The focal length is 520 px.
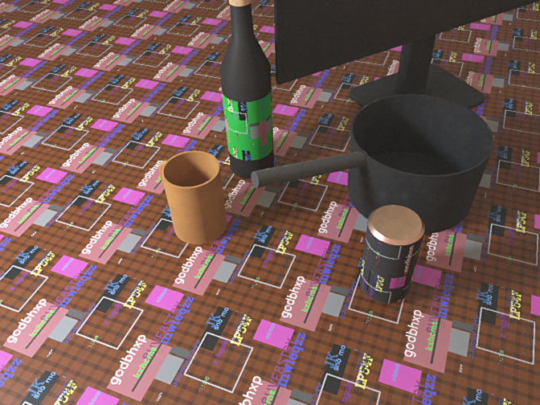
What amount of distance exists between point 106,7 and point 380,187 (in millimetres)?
1032

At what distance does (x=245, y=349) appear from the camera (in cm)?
63.3

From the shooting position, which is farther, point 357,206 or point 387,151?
point 387,151

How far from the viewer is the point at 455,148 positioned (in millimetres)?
839

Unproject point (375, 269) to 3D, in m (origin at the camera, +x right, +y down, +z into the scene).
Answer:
(0.130, 0.082, 0.635)

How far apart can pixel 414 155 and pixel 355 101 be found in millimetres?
190

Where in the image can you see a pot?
(407, 148)

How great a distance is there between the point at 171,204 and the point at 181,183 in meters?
0.057

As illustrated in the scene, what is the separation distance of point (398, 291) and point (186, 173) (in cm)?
34.3

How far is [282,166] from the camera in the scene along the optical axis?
0.668 metres

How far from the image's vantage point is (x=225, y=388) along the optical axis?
59.8cm

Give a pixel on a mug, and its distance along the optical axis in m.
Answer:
[196,202], 0.703 m

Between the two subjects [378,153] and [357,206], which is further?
[378,153]

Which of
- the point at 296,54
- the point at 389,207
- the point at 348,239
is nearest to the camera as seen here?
the point at 389,207

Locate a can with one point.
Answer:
(390, 253)

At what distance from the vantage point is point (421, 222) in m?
0.611

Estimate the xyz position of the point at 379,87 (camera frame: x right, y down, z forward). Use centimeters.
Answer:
(21.9, -23.1, 103.6)

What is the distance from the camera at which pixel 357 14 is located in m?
0.821

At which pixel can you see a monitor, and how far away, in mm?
[374,30], 858 mm

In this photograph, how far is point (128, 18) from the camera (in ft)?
4.396

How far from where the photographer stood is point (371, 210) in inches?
30.21
